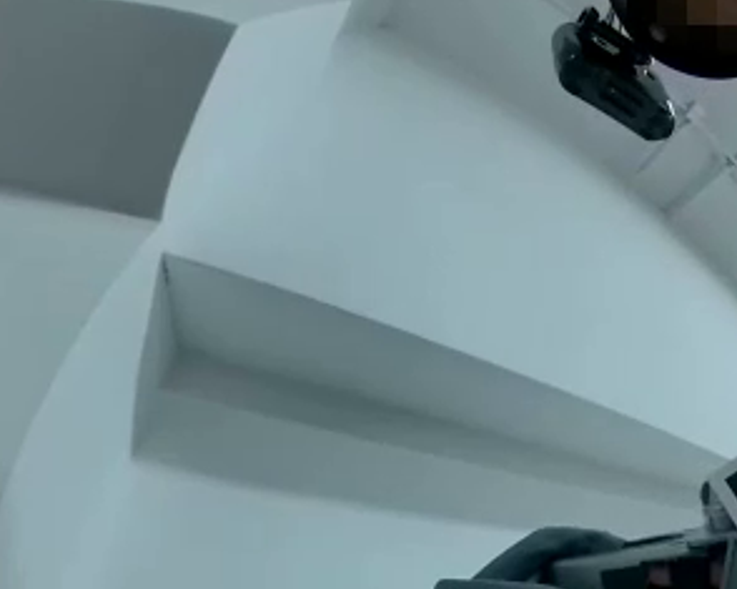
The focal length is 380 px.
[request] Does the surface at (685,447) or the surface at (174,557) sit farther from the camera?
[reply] Farther: the surface at (685,447)
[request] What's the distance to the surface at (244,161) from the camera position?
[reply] Close to 504 mm.
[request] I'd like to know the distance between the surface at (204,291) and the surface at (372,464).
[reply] 279 mm or so.
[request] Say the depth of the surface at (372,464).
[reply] 449 mm or so.
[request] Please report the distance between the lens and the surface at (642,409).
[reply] That's 472 mm.
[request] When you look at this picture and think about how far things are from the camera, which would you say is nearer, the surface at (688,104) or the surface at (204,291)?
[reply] Pretty sure it's the surface at (204,291).
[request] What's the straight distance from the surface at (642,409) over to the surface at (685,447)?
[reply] It comes to 157 mm.
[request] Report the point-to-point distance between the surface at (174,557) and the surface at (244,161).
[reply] It's about 456 mm.
